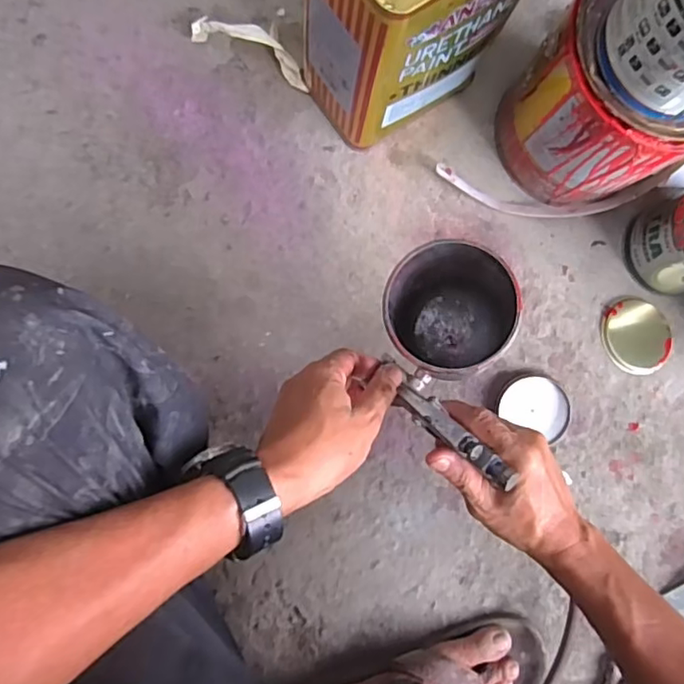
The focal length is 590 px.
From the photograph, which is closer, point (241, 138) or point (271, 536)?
point (271, 536)

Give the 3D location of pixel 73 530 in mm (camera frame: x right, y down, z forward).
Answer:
(-122, 88, 306)

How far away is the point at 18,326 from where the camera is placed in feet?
0.91

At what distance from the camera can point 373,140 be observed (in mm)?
578

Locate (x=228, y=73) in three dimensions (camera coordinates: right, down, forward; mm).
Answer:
(-109, -271, 606)

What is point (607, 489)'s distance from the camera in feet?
1.94

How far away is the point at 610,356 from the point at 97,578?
0.50 m

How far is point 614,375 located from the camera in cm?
58.6

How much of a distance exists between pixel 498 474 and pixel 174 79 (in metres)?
0.49

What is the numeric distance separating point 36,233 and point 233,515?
43.5cm

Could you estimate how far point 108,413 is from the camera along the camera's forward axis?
0.32m

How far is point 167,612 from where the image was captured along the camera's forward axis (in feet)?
1.15

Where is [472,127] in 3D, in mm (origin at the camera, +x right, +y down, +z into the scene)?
(141, -230, 601)

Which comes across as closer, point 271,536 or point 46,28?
point 271,536

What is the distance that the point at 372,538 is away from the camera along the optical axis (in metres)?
0.62

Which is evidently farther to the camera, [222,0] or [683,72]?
[222,0]

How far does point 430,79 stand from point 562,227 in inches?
8.76

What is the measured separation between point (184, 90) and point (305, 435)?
0.42m

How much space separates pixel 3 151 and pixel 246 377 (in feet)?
1.07

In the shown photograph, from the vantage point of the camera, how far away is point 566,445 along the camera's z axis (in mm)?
596

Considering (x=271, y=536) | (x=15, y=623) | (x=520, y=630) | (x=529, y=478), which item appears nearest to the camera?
(x=15, y=623)

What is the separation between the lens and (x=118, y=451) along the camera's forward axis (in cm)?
32.3

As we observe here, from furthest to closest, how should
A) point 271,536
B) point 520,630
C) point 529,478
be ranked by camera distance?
point 520,630
point 529,478
point 271,536
